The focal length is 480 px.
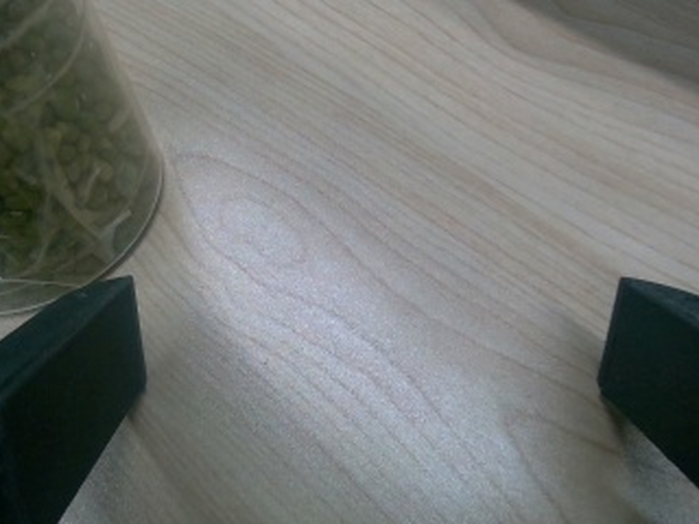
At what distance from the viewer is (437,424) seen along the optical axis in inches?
4.26

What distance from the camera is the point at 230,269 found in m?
0.124

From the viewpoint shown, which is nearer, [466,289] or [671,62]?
[466,289]

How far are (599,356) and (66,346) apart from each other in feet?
0.370

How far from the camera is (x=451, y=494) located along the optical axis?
10.2cm

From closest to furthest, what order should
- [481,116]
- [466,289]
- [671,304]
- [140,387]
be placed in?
[671,304], [140,387], [466,289], [481,116]

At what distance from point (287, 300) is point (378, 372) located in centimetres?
2.9

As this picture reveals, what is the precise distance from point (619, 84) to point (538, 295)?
8.6 cm

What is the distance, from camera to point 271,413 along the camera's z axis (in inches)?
4.25

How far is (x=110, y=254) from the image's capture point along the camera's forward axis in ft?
0.400

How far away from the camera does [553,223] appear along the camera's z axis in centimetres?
13.4

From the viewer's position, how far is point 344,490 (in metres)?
0.101

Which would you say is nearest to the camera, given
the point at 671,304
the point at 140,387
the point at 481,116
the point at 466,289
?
the point at 671,304

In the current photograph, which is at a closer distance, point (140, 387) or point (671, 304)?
point (671, 304)

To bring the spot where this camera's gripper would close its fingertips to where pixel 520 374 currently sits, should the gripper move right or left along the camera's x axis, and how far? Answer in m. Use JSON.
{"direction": "right", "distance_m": 0.037}

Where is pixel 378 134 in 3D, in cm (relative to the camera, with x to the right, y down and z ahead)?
(0.9, -3.9, 14.7)

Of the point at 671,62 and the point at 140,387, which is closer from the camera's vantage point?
the point at 140,387

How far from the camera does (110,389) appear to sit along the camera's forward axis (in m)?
0.077

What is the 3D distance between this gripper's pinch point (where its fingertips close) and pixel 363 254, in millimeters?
17

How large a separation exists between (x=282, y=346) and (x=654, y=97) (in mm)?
142

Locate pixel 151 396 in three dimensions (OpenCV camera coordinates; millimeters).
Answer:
(-46, 32, 109)

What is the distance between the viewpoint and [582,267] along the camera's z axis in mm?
127

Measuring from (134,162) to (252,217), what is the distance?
0.033 metres

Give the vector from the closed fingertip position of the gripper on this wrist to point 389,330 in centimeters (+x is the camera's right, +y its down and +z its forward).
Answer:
(0.6, 1.0, 0.5)

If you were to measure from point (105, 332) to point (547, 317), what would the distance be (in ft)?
0.327

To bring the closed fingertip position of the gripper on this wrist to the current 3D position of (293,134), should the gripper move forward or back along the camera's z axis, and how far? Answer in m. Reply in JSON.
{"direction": "forward", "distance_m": 0.034}

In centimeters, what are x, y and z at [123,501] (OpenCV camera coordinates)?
(-4.9, 5.1, 9.9)
